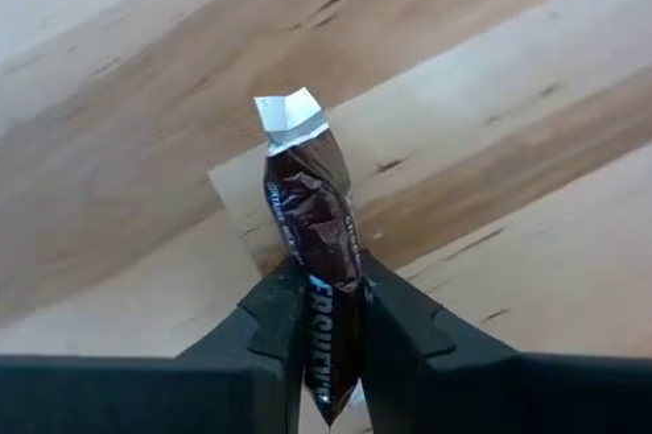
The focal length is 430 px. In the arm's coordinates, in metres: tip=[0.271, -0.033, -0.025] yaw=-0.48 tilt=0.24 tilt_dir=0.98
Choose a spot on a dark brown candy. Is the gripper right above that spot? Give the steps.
Dark brown candy: pixel (316, 242)
Where the gripper would land: (331, 274)
Gap right in the picture ≈ -0.006 m
Gap up in the picture ≈ 0.014 m
Picture right, in the arm's axes = (cos(yaw), sin(yaw)) = (cos(-0.48), sin(-0.48)) = (0.887, -0.462)
Picture up, in the arm's axes = (-sin(yaw), cos(yaw)) = (0.462, 0.887)
Move = gap right * picture right + gap up * picture up = -0.006 * (0.887, -0.462) + 0.014 * (0.462, 0.887) = (0.001, 0.015) m
New position = tip + move = (0.271, -0.033) + (0.001, 0.015) = (0.272, -0.018) m
Distance to move = sqrt(0.001^2 + 0.015^2) = 0.015 m
Lined up (within 0.02 m)? 0.015 < 0.02, so yes
